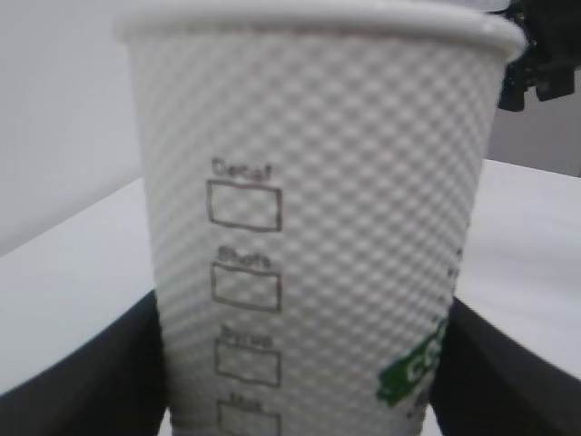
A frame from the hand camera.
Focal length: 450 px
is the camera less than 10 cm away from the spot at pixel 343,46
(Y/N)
Y
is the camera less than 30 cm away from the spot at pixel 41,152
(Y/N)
N
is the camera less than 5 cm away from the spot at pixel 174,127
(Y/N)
N
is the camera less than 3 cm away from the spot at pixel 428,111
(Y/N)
N
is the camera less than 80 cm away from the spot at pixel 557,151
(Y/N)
N
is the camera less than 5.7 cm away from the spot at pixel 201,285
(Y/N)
N
